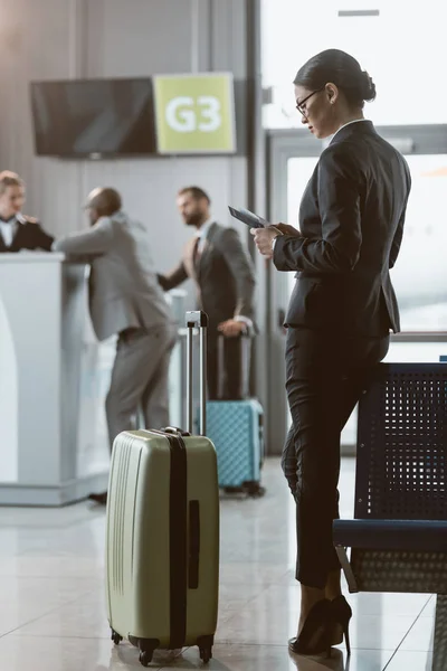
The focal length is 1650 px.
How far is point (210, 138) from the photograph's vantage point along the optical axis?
13307 mm

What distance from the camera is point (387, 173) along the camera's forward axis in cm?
442

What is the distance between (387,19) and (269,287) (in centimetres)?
243

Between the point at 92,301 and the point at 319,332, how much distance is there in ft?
16.9

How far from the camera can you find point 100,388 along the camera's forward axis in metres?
10.0

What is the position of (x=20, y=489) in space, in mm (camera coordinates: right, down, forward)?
(-1145, 867, 9312)

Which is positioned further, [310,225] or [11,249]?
[11,249]

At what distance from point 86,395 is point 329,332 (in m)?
5.46

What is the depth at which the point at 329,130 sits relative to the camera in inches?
176

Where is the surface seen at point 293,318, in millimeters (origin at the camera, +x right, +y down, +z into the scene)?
(186, -46, 4393)

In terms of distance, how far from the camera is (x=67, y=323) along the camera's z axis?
9.30 m

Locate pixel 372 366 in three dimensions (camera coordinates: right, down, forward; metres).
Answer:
(0.39, 0.08, 4.30)

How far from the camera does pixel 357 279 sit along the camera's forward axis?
4329mm

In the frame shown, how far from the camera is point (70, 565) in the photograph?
6.64 meters

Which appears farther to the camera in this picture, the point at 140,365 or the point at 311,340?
the point at 140,365

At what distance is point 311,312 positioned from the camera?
171 inches

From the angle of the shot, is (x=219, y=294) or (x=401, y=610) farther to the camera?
(x=219, y=294)

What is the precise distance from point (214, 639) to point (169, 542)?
53 cm

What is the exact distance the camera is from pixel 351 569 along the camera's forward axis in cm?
399

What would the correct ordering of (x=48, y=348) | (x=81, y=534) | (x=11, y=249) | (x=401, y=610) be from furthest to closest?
(x=11, y=249)
(x=48, y=348)
(x=81, y=534)
(x=401, y=610)

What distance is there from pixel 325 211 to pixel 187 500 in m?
0.83

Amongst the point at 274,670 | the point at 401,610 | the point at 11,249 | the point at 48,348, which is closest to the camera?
the point at 274,670

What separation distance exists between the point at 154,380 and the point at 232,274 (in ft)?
2.89
